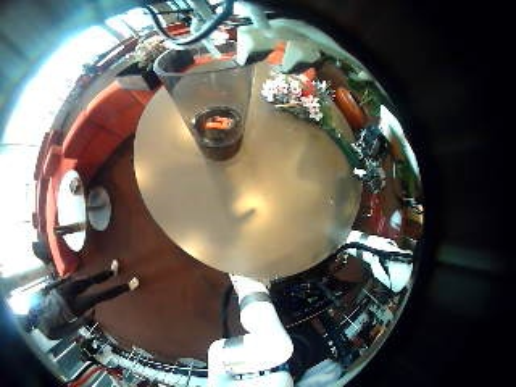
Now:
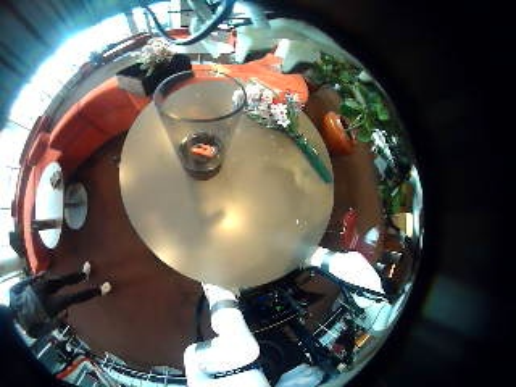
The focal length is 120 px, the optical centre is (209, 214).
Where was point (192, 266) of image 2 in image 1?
[220, 256]
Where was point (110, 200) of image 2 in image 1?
[132, 200]
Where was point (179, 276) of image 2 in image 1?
[206, 268]
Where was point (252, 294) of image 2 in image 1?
[283, 285]
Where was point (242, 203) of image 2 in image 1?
[268, 189]
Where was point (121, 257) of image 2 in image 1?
[148, 253]
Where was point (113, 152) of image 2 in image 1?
[128, 152]
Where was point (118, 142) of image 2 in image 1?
[131, 141]
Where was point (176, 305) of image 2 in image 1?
[203, 297]
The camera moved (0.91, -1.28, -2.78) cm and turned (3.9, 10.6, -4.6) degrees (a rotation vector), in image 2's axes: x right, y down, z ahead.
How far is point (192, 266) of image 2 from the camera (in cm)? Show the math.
In image 1: (220, 256)
Lens distortion: small
Without the rotation = (220, 256) rotated by (-3.9, -10.6, 4.6) degrees = (194, 265)
Parallax in x = 194 - 192 = 2 px, too small to triangulate
Depth by eye: about 35.8 cm
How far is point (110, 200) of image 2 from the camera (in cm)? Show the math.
In image 1: (132, 200)
Lens distortion: too large to triangulate
Depth by eye: about 103.6 cm
